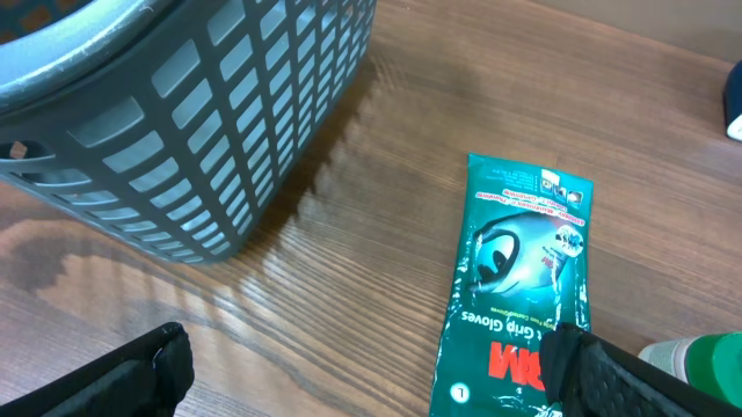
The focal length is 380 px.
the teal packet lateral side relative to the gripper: right
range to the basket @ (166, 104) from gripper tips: 13.8cm
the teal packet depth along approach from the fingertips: 21.4cm
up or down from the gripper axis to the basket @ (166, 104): up
